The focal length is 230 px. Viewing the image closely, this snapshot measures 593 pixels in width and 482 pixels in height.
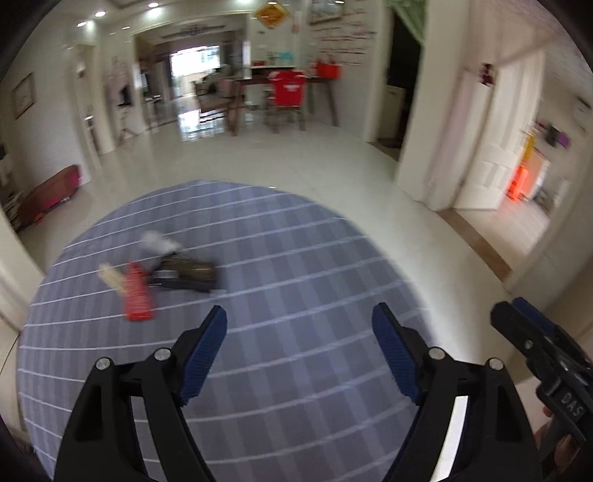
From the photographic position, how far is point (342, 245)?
0.27 metres

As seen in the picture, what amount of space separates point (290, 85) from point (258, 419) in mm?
2744

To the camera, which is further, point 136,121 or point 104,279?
point 136,121

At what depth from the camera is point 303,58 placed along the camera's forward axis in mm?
2831

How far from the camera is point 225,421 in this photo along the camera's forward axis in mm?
130

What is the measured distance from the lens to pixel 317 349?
0.18 meters

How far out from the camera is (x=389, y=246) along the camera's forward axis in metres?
1.26

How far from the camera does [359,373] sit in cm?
16.4

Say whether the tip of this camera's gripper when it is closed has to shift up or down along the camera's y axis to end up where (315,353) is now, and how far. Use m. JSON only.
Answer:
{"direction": "down", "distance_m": 0.055}

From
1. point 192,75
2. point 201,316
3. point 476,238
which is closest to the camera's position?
point 201,316

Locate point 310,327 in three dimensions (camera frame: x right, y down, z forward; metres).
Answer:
(0.010, 0.071, 0.195)

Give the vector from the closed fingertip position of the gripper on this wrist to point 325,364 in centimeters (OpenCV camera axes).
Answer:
(2.2, 6.3, 4.0)

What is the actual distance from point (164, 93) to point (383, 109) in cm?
432.3

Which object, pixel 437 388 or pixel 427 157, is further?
pixel 427 157

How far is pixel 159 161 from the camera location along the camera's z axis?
6.665 feet

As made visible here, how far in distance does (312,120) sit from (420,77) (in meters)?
2.12

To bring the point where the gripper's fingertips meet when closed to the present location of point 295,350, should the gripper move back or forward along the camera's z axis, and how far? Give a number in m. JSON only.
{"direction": "forward", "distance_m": 0.049}

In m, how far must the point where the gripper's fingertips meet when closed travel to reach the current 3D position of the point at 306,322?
0.07

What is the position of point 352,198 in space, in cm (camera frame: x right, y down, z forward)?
(38.3, -34.5, 157.0)

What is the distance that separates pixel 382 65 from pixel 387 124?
2.650 feet

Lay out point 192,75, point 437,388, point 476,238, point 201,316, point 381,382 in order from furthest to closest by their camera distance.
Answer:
point 192,75, point 476,238, point 201,316, point 381,382, point 437,388

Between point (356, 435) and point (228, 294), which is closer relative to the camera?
point (356, 435)

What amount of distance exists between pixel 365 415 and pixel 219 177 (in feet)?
6.17

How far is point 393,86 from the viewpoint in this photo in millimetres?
2049

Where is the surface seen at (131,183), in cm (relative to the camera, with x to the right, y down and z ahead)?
(-164.4, -62.3, 172.6)

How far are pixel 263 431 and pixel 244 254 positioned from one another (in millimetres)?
181

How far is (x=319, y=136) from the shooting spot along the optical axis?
97.30 inches
